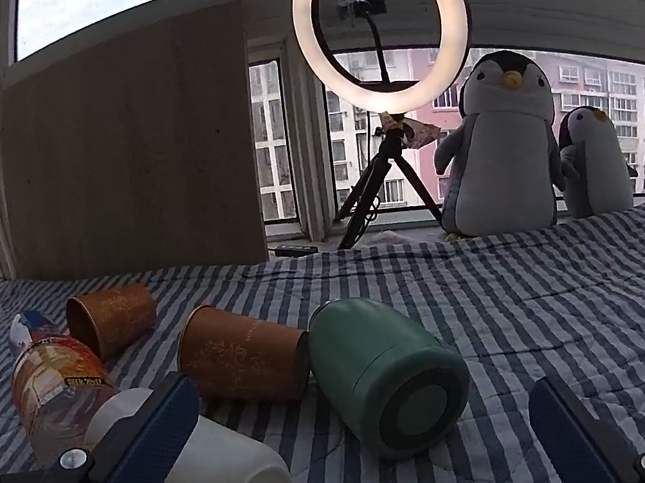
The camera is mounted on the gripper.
Operator: Which of the green cup near (x=397, y=388) or the brown cup near (x=236, y=356) does not have the other one to its right, from the camera's view?
Robot: the green cup
Operator: If my eyes are on the green cup near (x=397, y=388) and I'm where the camera is, should I glance right or left to spot the brown cup near (x=236, y=356)?
Robot: left
